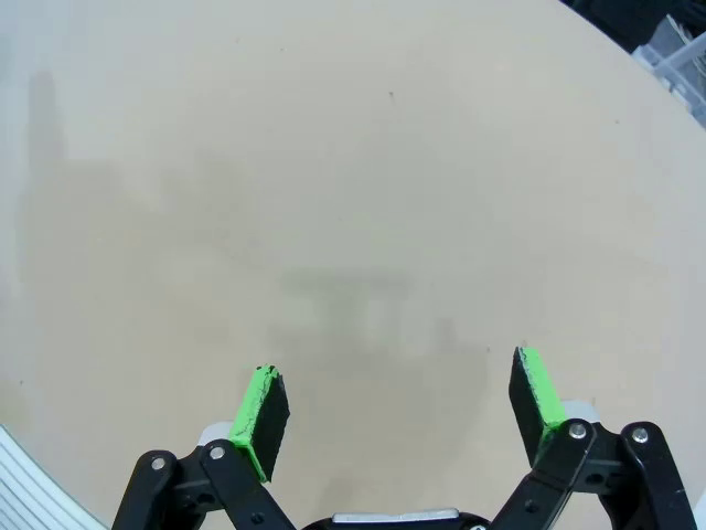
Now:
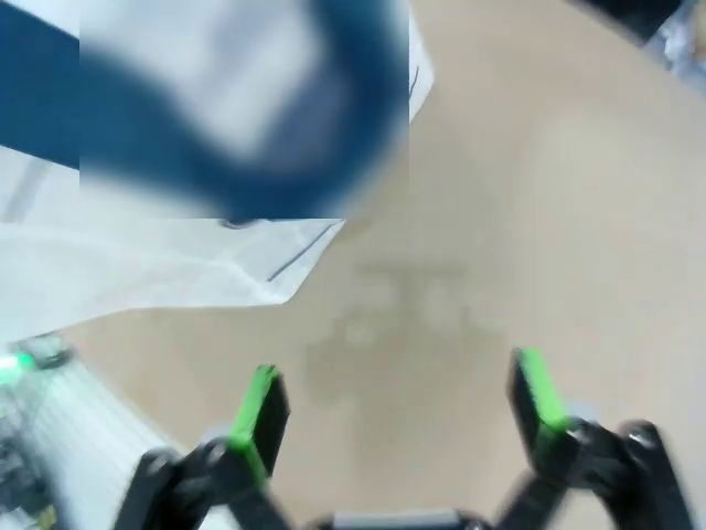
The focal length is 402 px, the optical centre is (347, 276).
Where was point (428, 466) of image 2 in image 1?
[330, 501]
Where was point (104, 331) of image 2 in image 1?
out of view
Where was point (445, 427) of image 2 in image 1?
[350, 456]
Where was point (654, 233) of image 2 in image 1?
[617, 231]
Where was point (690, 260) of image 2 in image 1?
[657, 264]
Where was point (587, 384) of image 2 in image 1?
hidden
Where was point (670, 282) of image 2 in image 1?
[634, 288]
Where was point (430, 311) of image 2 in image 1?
[335, 310]
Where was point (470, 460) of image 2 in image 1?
[382, 497]
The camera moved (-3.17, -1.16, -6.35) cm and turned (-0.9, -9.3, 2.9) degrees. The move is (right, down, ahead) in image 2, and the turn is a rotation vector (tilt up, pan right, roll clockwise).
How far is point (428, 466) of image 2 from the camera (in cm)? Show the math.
In image 1: (330, 501)
Lens distortion: too large to triangulate
Depth by eye ~ 30.1 cm
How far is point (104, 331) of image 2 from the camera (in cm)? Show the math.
In image 1: out of view, so can't triangulate
Depth by eye ~ 38.3 cm
